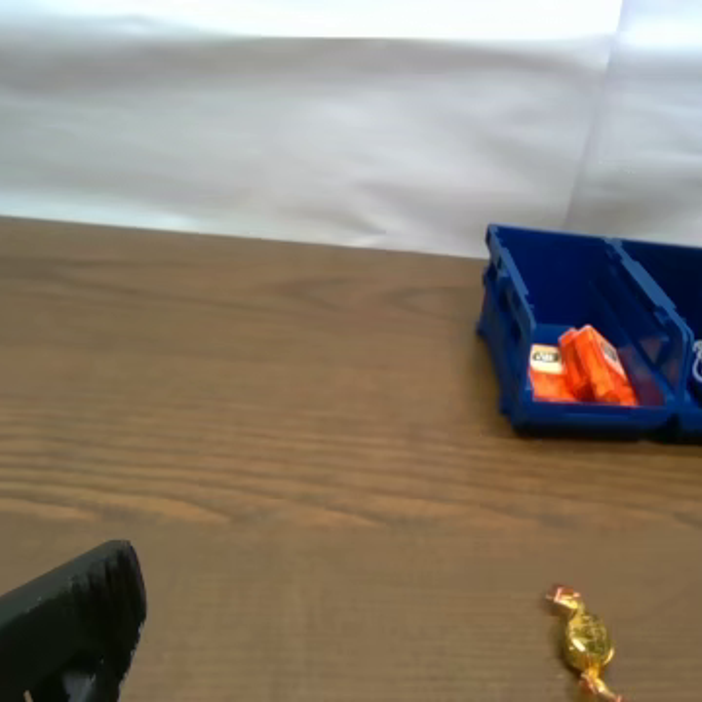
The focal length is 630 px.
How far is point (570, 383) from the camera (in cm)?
41.0
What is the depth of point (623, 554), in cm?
32.5
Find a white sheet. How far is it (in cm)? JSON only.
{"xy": [355, 123], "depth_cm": 54.3}
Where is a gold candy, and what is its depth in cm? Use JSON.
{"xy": [589, 644], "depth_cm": 26.9}
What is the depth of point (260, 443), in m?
0.361
